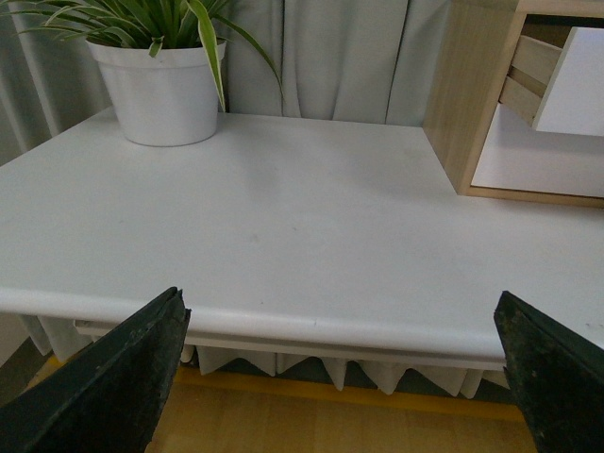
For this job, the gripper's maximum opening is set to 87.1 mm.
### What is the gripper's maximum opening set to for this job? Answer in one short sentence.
The gripper's maximum opening is set to 87.1 mm.

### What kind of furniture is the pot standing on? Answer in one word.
Table

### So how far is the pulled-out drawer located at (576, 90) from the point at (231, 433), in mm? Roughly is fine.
952 mm

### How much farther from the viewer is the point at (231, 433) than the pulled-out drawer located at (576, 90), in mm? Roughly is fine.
I'd say 614 mm.

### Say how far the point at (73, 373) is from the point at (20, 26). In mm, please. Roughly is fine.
About 672 mm, straight-line.

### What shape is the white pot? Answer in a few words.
Round, tapering towards the bottom

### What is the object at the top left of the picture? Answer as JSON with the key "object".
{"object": "potted plant"}

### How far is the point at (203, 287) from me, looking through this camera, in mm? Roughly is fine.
About 314 mm from the camera.

